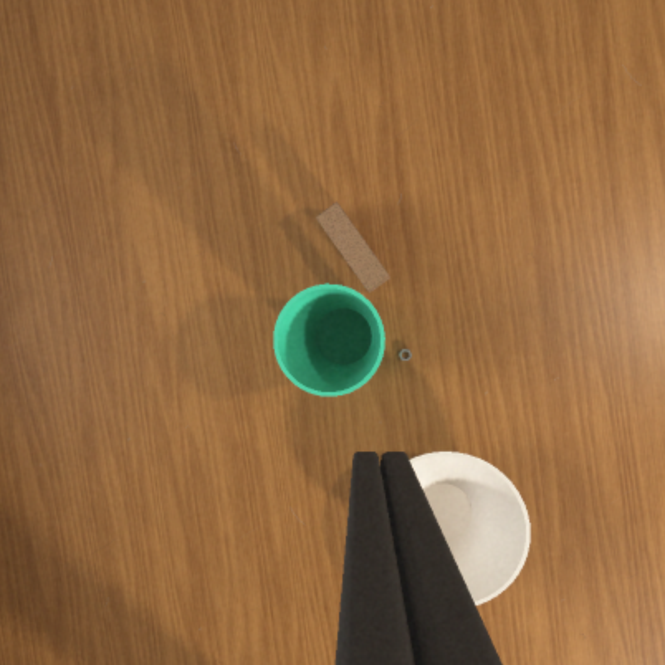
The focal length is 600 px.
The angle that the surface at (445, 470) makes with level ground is 53°.
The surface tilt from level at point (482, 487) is 53°.
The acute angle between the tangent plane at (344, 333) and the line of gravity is 90°.
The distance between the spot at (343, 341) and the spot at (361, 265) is 8 cm.
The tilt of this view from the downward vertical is 7°.
